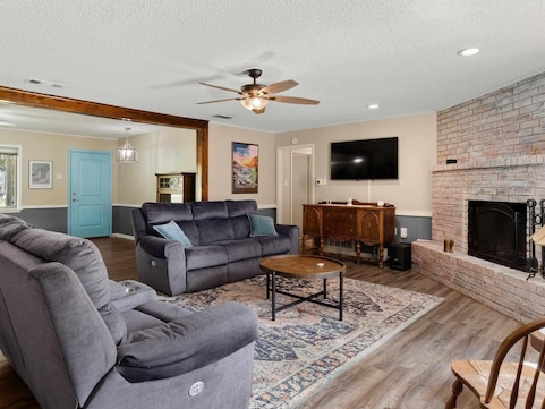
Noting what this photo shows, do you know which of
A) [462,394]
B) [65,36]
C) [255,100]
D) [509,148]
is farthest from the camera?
[509,148]

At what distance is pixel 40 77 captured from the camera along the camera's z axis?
3.60 meters

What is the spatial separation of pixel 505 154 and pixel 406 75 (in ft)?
5.04

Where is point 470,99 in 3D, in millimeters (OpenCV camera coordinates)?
(2507, -1348, 4812)

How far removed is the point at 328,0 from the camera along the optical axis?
224cm

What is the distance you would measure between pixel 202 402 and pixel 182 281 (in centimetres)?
248

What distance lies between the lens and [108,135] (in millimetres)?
7723

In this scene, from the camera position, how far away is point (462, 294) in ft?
14.0

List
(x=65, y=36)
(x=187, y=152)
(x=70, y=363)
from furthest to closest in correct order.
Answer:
(x=187, y=152) → (x=65, y=36) → (x=70, y=363)

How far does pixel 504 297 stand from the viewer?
144 inches

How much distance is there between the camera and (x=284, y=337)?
9.55ft

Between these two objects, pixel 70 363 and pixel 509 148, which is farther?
pixel 509 148

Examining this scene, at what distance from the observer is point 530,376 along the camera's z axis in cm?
172

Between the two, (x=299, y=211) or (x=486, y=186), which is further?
(x=299, y=211)

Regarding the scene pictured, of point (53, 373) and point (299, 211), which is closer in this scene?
point (53, 373)

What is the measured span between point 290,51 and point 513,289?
2.97 metres

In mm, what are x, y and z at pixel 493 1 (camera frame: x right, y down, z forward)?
(1346, -1246, 2310)

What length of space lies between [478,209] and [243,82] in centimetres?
320

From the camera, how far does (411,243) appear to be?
5.64 metres

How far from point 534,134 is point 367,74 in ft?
5.90

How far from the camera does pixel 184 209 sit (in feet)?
16.0

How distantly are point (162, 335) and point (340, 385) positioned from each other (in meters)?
1.31

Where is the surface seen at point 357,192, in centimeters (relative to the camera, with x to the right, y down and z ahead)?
(145, -22, 645)
